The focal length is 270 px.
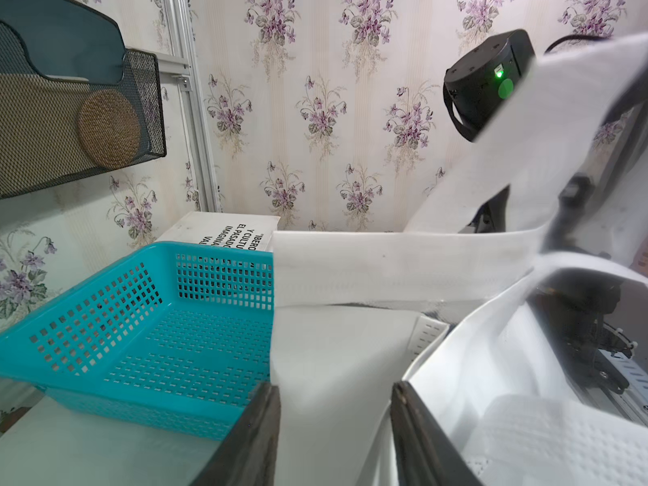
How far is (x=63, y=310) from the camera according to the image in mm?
361

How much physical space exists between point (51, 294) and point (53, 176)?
19.1 cm

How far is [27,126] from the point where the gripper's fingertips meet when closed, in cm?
40.2

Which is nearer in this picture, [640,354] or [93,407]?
[93,407]

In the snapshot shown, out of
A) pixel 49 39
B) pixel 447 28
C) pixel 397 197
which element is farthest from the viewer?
pixel 397 197

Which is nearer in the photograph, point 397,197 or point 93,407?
point 93,407

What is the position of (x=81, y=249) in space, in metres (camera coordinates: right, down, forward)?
(-0.389, 0.009, 0.459)

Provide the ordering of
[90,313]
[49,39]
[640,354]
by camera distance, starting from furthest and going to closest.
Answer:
[640,354], [90,313], [49,39]

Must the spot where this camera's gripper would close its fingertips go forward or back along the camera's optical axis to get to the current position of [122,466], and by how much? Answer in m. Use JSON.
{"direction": "forward", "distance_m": 0.201}

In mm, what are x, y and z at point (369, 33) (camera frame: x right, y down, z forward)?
(101, -433, 592)

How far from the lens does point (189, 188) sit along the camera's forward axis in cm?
72.3

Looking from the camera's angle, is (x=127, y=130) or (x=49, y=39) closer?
(x=49, y=39)

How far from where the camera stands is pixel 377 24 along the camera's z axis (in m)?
0.584

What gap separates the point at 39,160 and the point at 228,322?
1.001ft

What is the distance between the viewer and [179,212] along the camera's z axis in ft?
2.274

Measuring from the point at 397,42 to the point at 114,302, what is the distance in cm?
70.9

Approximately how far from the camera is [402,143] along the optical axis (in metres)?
0.675

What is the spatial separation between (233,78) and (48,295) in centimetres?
53.8

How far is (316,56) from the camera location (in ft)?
2.044

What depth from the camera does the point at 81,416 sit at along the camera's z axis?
13.44 inches

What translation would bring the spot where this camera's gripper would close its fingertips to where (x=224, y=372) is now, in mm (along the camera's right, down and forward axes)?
(-143, 121, 296)

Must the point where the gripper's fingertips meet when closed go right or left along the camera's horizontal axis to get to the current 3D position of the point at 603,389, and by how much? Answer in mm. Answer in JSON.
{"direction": "right", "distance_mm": 396}

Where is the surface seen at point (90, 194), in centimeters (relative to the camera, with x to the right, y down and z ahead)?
(-38.5, -7.6, 46.8)

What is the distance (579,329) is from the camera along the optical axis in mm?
418

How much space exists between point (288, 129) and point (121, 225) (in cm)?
41.1

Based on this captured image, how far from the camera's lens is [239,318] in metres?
0.483

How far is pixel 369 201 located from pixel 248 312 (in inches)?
16.76
